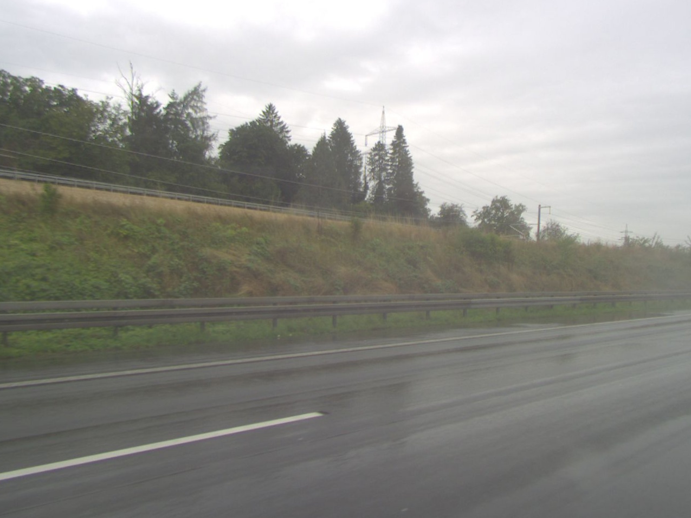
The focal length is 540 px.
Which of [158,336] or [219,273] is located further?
[219,273]

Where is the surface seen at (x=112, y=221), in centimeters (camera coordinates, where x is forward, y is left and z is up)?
(1785, 767, 118)

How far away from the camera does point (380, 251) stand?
78.2 ft

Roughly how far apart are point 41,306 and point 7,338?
0.89m

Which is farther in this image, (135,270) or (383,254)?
(383,254)

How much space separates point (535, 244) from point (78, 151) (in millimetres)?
64418

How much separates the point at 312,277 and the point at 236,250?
2832 mm

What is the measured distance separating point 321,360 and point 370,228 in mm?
18198

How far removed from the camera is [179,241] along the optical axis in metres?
17.9

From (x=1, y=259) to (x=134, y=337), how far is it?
15.5ft

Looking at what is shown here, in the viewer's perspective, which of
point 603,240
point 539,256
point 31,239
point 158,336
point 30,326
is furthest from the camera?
point 603,240

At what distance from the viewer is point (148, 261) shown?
52.0 ft

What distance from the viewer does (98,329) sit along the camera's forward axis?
1283cm

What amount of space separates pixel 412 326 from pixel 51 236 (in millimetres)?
10800

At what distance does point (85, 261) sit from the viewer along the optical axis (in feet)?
48.3

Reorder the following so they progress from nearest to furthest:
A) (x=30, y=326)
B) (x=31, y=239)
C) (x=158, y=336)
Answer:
(x=30, y=326), (x=158, y=336), (x=31, y=239)

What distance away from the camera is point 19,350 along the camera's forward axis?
388 inches

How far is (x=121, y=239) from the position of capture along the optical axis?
17.1 m

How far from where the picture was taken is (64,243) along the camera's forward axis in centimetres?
1574

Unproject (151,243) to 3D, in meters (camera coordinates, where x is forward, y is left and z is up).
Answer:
(17.50, 6.27, 0.50)

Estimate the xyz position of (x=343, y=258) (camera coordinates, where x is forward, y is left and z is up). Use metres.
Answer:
(21.93, 0.04, 0.00)

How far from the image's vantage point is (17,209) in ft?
53.8
